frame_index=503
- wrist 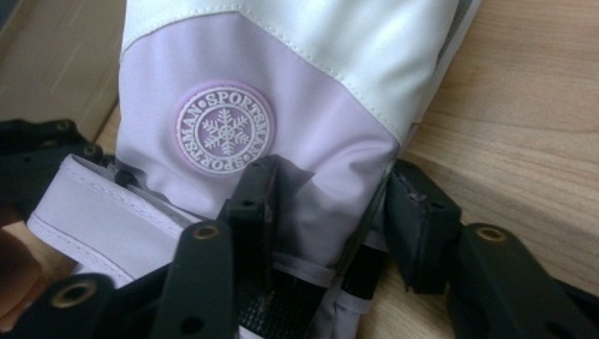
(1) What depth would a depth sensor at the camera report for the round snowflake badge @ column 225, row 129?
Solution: 95 millimetres
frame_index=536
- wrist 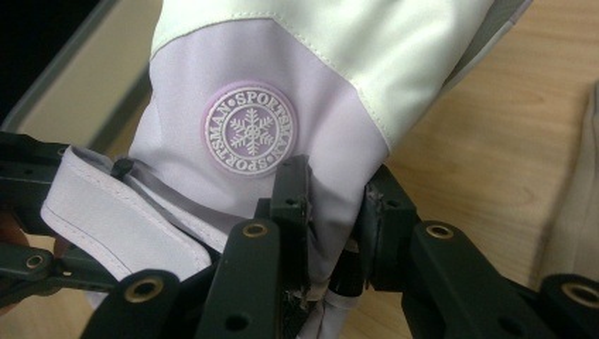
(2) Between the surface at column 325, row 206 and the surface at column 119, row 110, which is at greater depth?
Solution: the surface at column 119, row 110
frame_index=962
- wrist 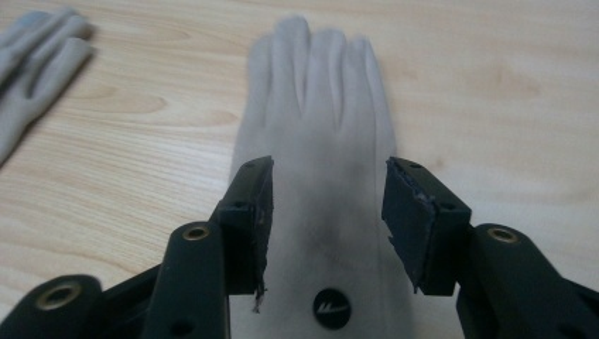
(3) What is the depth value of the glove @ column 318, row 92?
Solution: 181 millimetres
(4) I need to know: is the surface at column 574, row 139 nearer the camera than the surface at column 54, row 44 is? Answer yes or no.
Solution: yes
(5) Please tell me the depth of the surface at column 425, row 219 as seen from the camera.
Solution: 74 millimetres
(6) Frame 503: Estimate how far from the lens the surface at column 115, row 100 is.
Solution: 233 millimetres
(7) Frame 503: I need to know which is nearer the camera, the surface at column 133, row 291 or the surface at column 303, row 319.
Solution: the surface at column 133, row 291
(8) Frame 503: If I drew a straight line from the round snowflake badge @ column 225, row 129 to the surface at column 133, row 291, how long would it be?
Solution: 51 millimetres
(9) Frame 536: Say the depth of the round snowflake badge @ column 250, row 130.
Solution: 83 millimetres
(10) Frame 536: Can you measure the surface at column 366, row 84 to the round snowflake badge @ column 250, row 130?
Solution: 33 millimetres
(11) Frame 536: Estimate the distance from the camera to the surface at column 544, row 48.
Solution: 202 millimetres
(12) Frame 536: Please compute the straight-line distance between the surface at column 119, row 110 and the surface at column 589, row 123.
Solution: 309 millimetres
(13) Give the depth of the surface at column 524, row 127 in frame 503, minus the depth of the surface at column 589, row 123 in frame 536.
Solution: -74 millimetres
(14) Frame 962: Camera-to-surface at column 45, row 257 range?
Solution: 152 millimetres
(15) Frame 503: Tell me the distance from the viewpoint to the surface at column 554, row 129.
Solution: 95 millimetres
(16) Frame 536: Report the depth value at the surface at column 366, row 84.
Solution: 78 millimetres
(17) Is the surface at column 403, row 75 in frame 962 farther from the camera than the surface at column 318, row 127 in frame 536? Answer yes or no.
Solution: yes
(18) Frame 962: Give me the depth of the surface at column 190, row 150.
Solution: 176 millimetres
